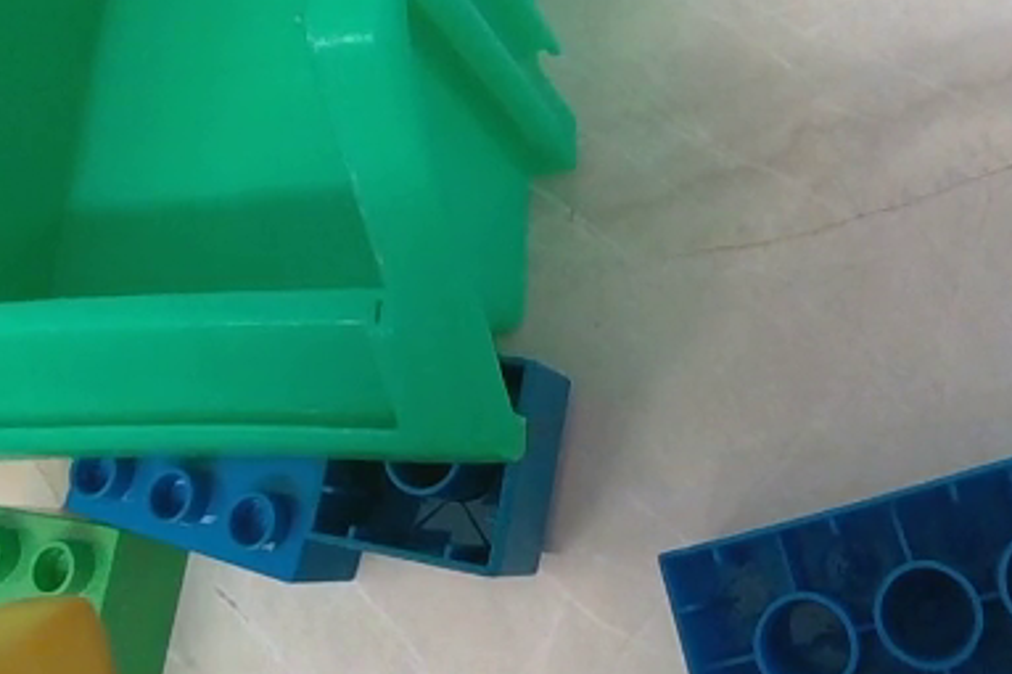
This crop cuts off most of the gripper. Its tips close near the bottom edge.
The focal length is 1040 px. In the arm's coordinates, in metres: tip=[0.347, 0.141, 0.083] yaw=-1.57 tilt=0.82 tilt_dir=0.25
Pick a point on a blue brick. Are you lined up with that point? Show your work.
Blue brick: at (936, 611)
Where the gripper would land if lowered straight down: (718, 636)
Gap right in the image ≈ 0.028 m
Gap up in the image ≈ 0.003 m
Image right, in the arm's axes = (cos(yaw), sin(yaw)) = (cos(-1.57), sin(-1.57)) = (0.001, -1.000)
Image up, in the arm's axes = (-sin(yaw), cos(yaw)) = (1.000, 0.001)
Move = gap right * image right + gap up * image up = 0.028 * (0.001, -1.000) + 0.003 * (1.000, 0.001) = (0.003, -0.028) m
Target = tip + move = (0.347, 0.141) + (0.003, -0.028) = (0.350, 0.113) m
Length of the move = sqrt(0.003^2 + (-0.028)^2) = 0.028 m
Lined up (within 0.02 m)? 0.028 >= 0.02, so no
